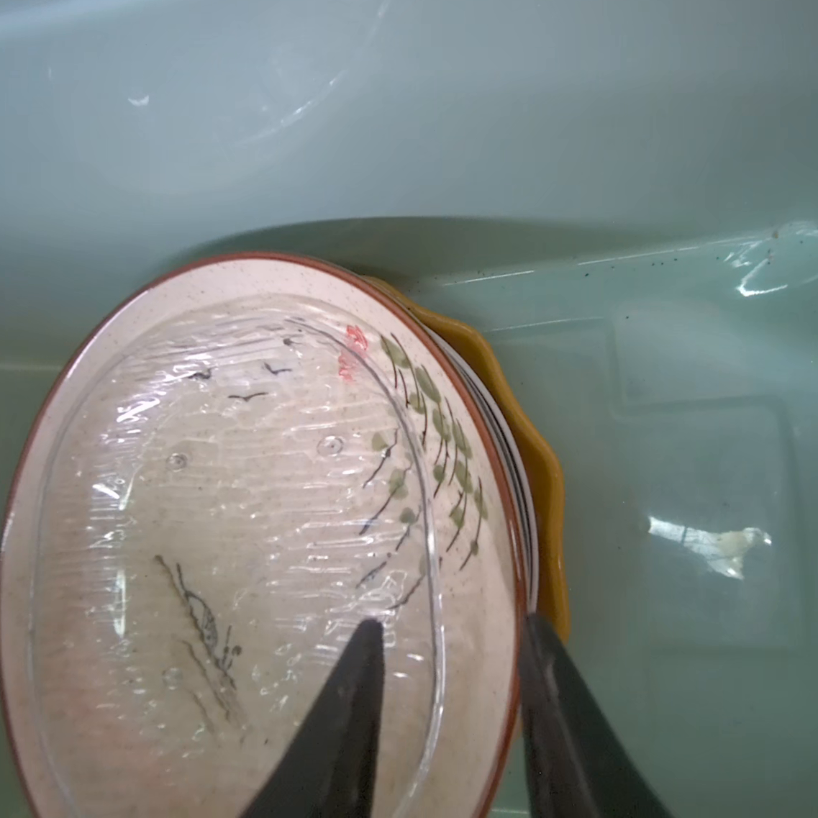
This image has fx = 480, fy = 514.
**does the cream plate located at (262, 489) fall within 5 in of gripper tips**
yes

